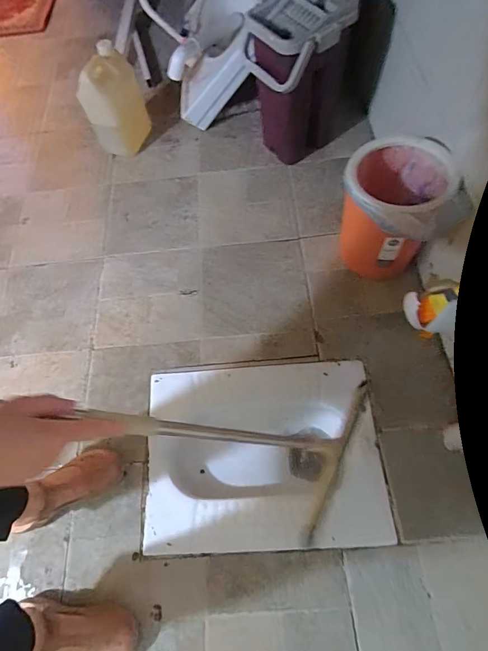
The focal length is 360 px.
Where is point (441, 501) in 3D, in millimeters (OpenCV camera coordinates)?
(407, 363, 750)

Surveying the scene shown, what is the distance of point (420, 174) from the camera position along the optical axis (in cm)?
83.3

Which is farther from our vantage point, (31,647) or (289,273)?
(289,273)

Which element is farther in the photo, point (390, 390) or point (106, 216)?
point (106, 216)

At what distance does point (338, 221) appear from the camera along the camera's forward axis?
1.067 m

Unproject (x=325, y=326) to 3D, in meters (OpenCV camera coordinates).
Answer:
(0.213, 0.002, 0.945)

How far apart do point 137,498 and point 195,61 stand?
1.327 m

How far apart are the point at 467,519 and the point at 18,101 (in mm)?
1935

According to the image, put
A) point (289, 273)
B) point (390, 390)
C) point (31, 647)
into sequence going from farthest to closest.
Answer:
point (289, 273) > point (390, 390) > point (31, 647)

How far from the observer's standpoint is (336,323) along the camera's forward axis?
3.097ft

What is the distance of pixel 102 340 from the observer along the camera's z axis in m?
0.986

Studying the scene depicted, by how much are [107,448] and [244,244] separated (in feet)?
2.152

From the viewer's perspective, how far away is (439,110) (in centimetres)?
121.3

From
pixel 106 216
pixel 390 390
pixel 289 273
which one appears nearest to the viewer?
pixel 390 390

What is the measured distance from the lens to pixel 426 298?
82.7cm

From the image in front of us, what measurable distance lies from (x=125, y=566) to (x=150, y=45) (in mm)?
1812

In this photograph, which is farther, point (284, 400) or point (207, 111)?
point (207, 111)

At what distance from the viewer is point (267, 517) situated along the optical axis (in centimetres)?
75.8

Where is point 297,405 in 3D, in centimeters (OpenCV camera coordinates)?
(12.9, 19.4, 88.1)

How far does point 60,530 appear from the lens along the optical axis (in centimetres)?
79.7

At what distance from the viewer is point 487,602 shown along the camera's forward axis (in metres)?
0.671

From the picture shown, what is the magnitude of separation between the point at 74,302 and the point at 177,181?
1.682ft

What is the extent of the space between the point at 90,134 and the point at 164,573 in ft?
4.447
